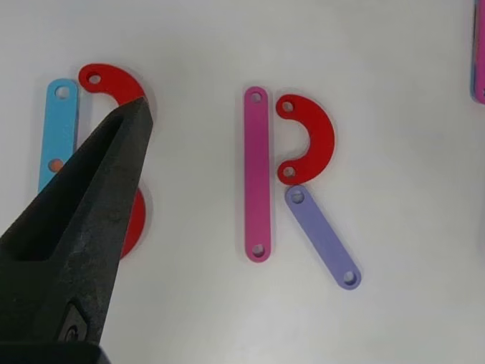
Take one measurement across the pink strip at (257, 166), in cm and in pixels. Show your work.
Physical size ~ 13.0 cm
Edge pixels: (257, 87), (258, 261)
Apparent size = sqrt((258 - 257)**2 + (261 - 87)**2) = 174 px
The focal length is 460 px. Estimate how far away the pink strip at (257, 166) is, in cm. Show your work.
Depth = focal length * physical size / apparent size = 460 * 13.0 / 174 = 34.4 cm
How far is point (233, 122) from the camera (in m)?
0.351
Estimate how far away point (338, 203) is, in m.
0.354
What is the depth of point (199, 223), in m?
0.333
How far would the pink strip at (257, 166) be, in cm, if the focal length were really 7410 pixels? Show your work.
Depth = focal length * physical size / apparent size = 7410 * 13.0 / 174 = 553.6 cm
